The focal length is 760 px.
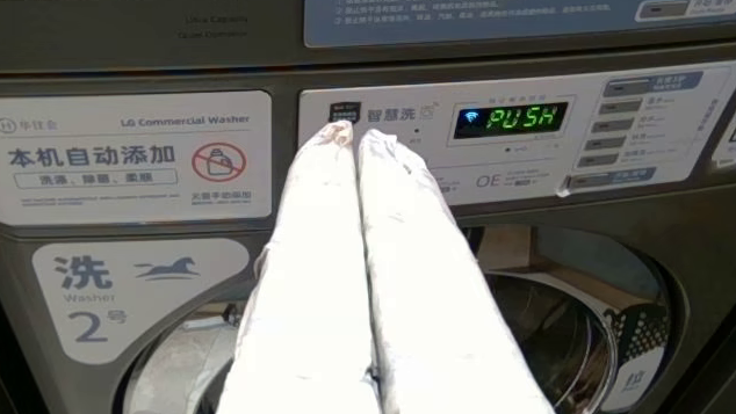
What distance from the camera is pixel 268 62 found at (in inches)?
16.11

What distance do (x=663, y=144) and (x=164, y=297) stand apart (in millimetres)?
361

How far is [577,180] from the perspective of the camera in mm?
536

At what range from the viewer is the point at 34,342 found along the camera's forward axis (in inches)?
22.97

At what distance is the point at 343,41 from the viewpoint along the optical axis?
0.41m

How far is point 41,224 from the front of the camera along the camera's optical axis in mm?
473

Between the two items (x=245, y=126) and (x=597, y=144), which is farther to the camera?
(x=597, y=144)

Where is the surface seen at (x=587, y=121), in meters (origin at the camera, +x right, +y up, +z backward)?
(0.136, 0.054, -0.497)

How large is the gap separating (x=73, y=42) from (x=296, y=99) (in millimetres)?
125

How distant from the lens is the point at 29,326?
1.844 feet

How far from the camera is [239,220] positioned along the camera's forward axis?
49.8 centimetres

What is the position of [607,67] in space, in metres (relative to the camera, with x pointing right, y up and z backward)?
(0.139, 0.082, -0.468)

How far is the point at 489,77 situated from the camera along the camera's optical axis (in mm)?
451

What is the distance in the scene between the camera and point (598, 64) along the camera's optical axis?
464 mm

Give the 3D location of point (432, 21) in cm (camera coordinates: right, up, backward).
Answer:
(3.3, 9.9, -41.1)

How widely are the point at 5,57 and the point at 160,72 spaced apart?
8.0cm

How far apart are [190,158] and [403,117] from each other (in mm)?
129

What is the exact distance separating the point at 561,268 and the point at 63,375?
41.7 centimetres

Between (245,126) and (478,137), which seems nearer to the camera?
(245,126)

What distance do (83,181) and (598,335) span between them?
0.49 m
